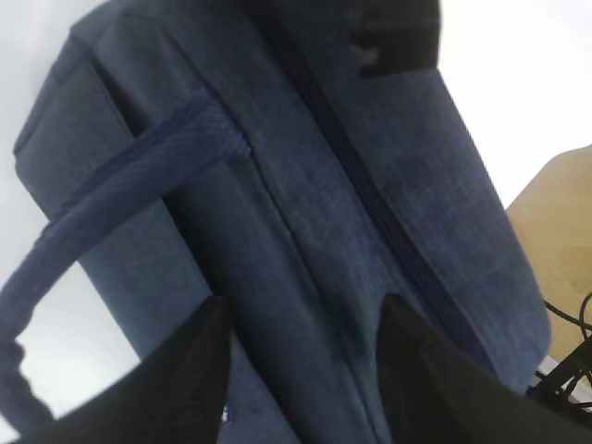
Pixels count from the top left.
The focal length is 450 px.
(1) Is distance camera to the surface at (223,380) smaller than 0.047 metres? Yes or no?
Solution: No
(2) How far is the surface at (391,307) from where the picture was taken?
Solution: About 10.6 centimetres
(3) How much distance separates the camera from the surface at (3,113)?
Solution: About 29.4 centimetres
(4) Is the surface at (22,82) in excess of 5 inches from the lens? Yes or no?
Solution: Yes
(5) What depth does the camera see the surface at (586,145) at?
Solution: About 42.4 centimetres
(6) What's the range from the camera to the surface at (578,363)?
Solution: About 52.2 centimetres
